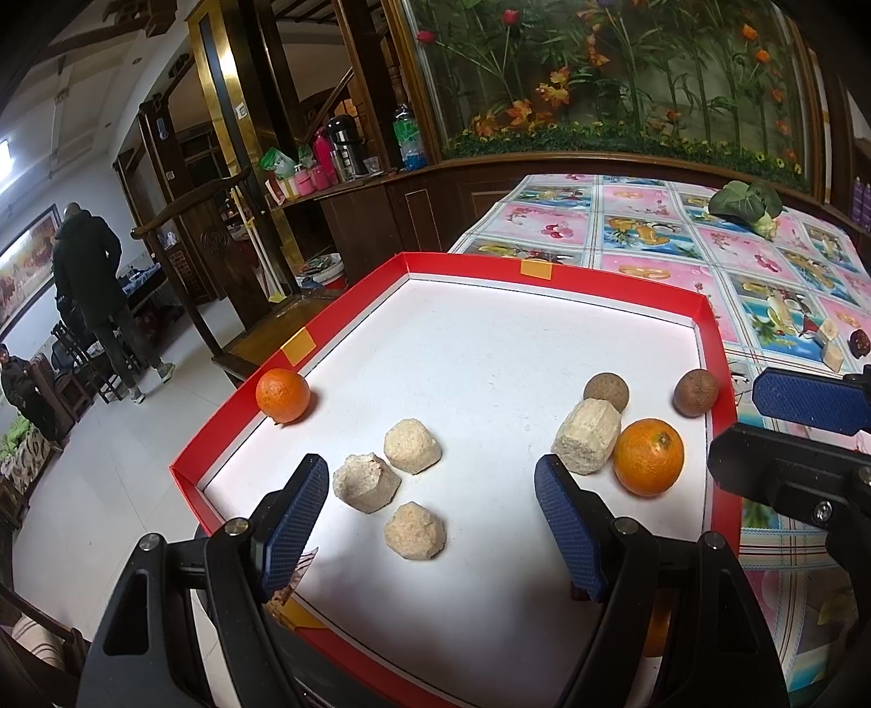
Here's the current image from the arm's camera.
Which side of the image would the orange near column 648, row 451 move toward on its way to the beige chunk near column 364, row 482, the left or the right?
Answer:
left
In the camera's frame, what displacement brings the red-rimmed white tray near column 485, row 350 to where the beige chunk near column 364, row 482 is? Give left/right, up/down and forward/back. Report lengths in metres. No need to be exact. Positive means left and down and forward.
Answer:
(0.06, 0.06, -0.08)
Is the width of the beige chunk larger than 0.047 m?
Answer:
No
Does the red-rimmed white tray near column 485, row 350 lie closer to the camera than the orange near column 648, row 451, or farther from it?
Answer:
farther
